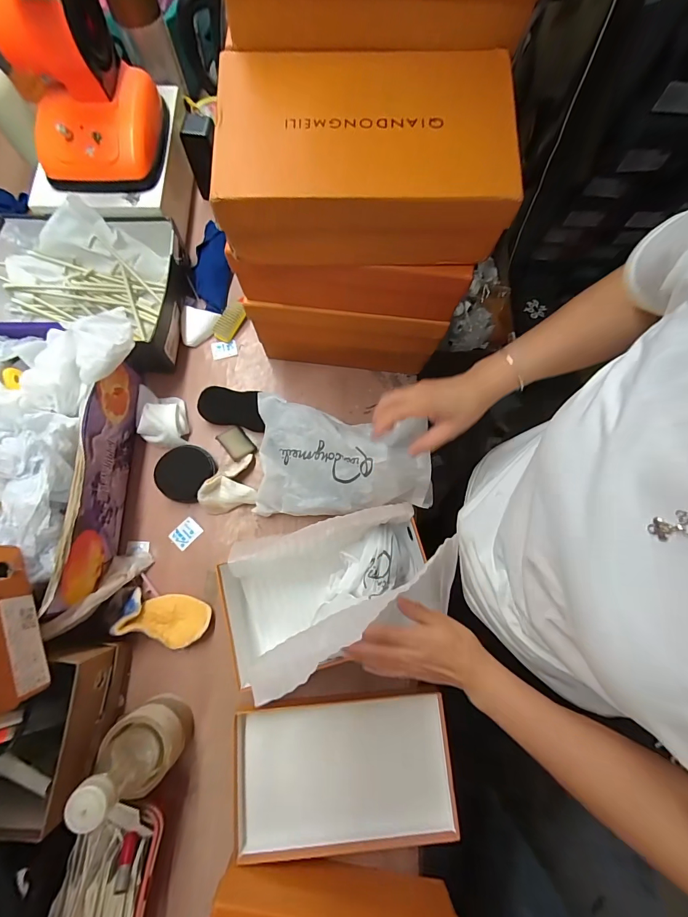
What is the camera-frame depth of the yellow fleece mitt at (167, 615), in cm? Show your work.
Edge pixels: (126, 606), (210, 626)
Real span parallel to the image plane ≈ 12.9 cm
Apparent span = √((210 − 126)² + (626 − 606)²) = 86 px
Focal length ≈ 370 px
Distance from the camera = focal length × real span ÷ apparent span = 370 × 12.9 ÷ 86 = 55.5 cm
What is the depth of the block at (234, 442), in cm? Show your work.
Edge pixels: (225, 428), (246, 456)
Real span parallel to the image plane ≈ 6.0 cm
Apparent span = √((246 − 225)² + (456 − 428)²) = 35 px
Distance from the camera = focal length × real span ÷ apparent span = 370 × 6.0 ÷ 35 = 63.4 cm
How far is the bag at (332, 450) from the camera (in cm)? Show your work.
Edge pixels: (259, 458), (431, 458)
Real span parallel to the image plane ≈ 25.5 cm
Apparent span = 431 − 259 = 172 px
Distance from the camera = focal length × real span ÷ apparent span = 370 × 25.5 ÷ 172 = 54.9 cm
